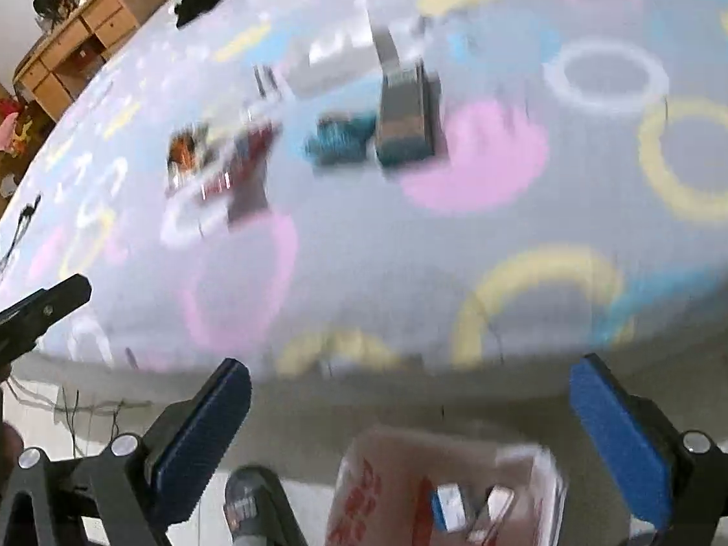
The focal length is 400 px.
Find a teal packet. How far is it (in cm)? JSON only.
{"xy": [339, 142], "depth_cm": 27.3}
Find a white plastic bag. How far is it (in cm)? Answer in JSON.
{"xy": [446, 534], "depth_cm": 46.5}
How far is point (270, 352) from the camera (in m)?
0.239
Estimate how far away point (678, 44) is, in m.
0.272
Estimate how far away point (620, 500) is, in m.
0.450
